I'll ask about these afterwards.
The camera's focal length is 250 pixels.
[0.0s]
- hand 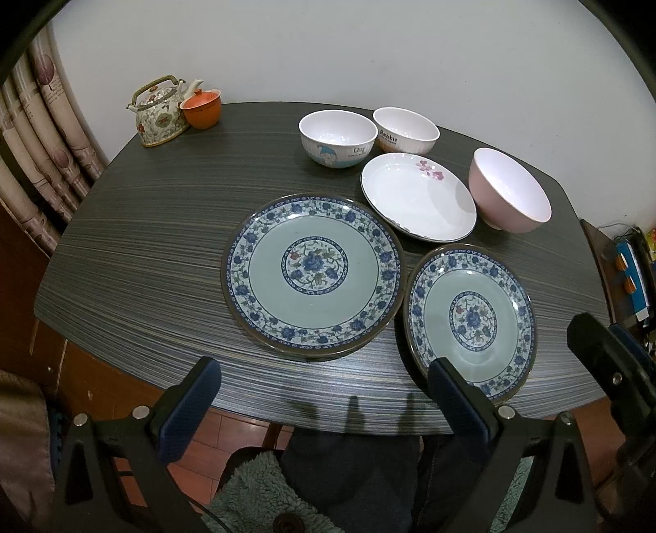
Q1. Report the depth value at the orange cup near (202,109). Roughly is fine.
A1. 0.36 meters

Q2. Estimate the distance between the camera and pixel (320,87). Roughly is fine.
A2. 0.43 meters

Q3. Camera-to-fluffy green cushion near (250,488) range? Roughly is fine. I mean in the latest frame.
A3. 0.17 meters

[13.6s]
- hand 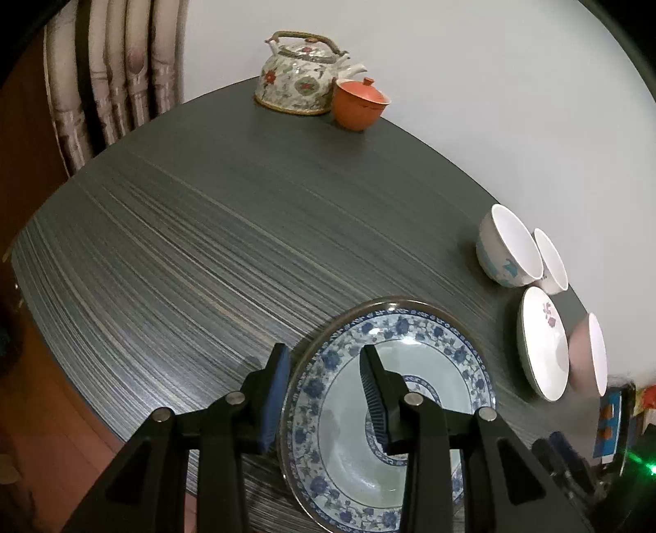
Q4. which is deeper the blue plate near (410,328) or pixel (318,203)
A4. pixel (318,203)

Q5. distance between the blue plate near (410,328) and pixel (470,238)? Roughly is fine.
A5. 0.21 meters

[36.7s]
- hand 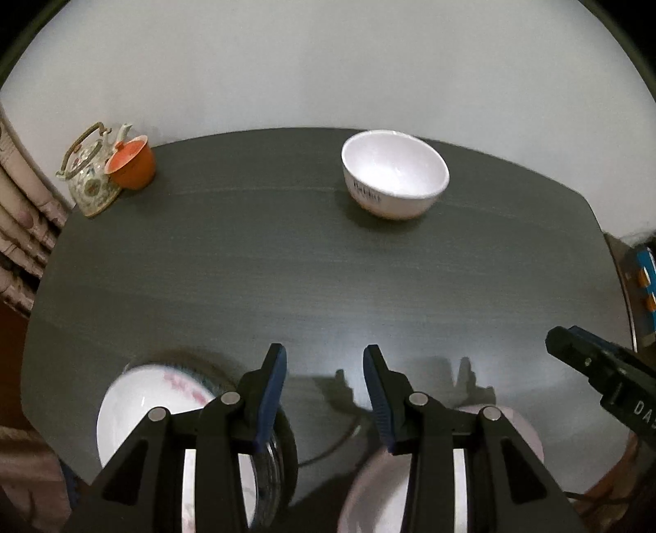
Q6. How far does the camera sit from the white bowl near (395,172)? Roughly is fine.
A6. 0.27 meters

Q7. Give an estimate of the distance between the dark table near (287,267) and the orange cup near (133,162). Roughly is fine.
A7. 0.29 meters

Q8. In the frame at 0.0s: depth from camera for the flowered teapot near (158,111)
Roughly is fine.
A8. 0.34 meters

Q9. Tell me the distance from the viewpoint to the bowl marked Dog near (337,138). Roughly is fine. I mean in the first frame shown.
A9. 0.36 meters

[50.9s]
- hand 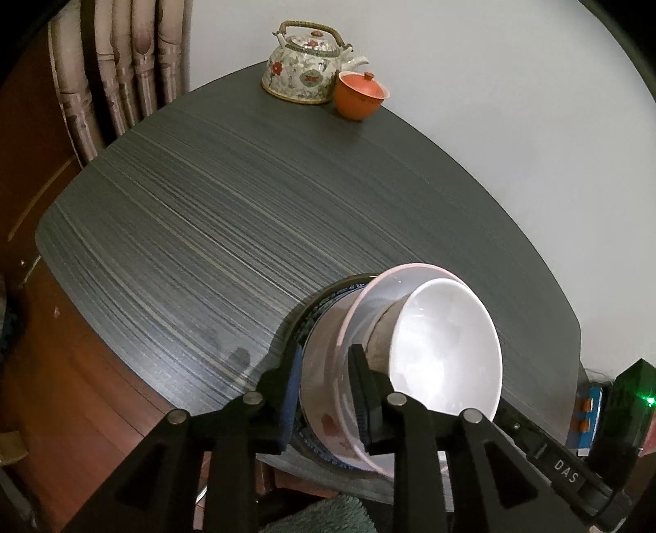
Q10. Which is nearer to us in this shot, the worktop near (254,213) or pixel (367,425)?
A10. pixel (367,425)

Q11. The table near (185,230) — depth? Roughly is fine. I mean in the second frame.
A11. 0.19 meters

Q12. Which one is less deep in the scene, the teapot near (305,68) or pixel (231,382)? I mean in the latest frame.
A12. pixel (231,382)

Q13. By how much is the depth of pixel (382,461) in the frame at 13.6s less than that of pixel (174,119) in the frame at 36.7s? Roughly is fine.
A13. 0.18 meters

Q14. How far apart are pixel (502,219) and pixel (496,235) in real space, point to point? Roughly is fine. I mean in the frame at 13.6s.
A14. 0.08 meters

